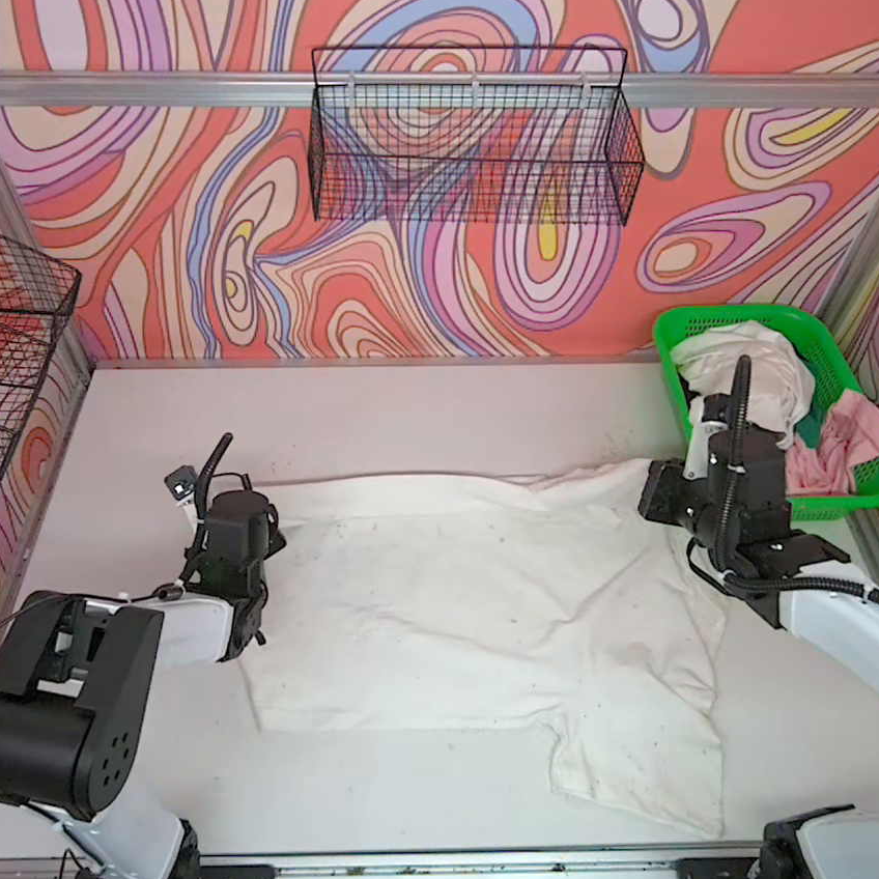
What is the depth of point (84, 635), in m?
0.53
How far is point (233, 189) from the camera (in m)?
1.05
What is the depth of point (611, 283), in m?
1.18
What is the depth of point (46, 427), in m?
1.17
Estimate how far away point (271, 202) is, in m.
1.07
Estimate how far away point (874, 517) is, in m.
1.11
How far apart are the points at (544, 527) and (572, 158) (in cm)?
50.3
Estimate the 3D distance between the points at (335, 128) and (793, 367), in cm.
72.1
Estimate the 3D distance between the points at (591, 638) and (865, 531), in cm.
45.1
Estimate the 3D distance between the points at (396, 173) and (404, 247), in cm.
11.9
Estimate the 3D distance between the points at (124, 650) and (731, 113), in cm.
95.6
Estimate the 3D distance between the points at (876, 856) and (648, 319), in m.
0.80
